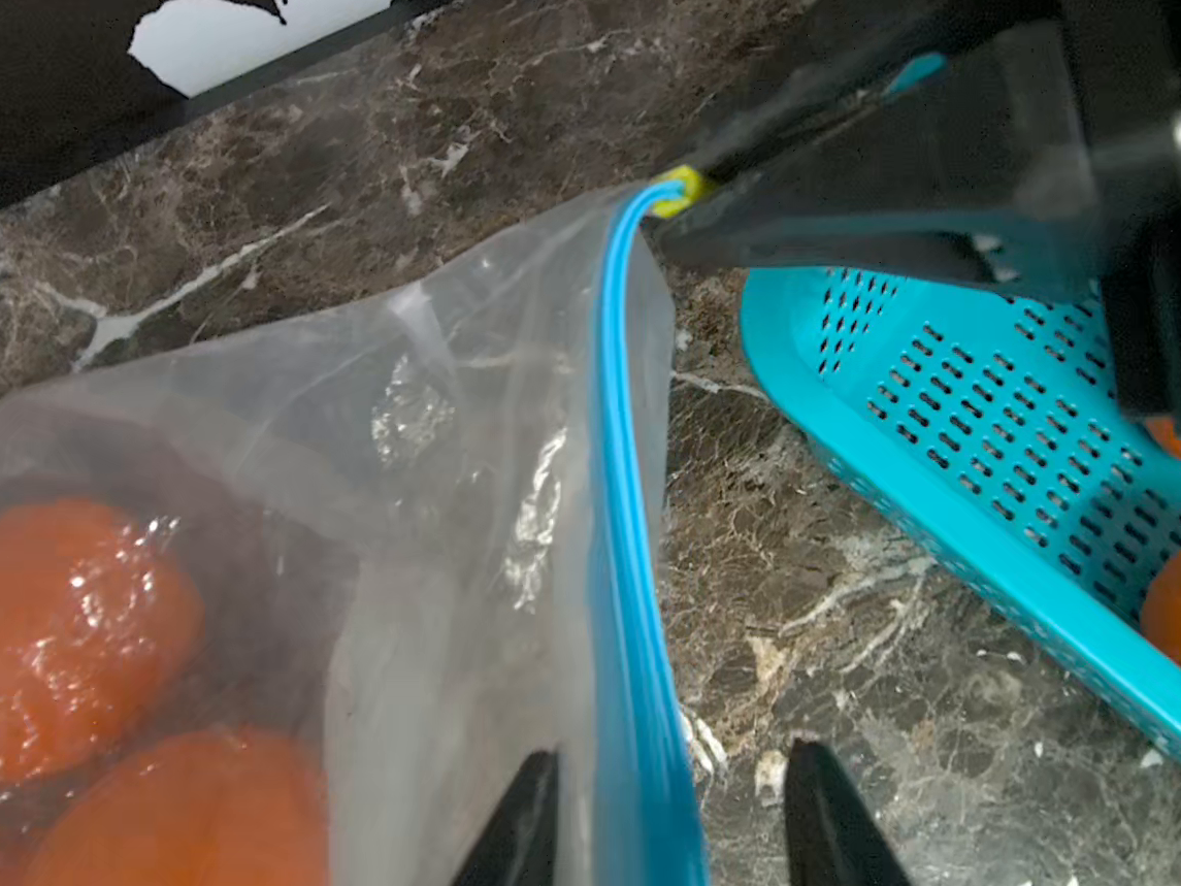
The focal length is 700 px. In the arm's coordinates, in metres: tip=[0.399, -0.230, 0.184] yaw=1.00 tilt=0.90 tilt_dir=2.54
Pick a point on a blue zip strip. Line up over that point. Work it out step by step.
Blue zip strip: pixel (653, 874)
Spot straight below the gripper: (667, 773)
Error right in the image ≈ -0.002 m
Error up in the image ≈ -0.008 m
Image right, in the arm's axes = (cos(yaw), sin(yaw)) = (cos(1.00), sin(1.00)) = (0.540, 0.841)
Image up, in the arm's axes = (-sin(yaw), cos(yaw)) = (-0.841, 0.540)
Move = error right * image right + error up * image up = -0.002 * (0.540, 0.841) + (-0.008) * (-0.841, 0.540) = (0.006, -0.006) m
Goal = tip + move = (0.399, -0.230) + (0.006, -0.006) = (0.405, -0.236) m
Distance to move = sqrt(0.006^2 + (-0.006)^2) = 0.008 m
Lined up before the move (within 0.02 m)? 0.008 < 0.02, so yes
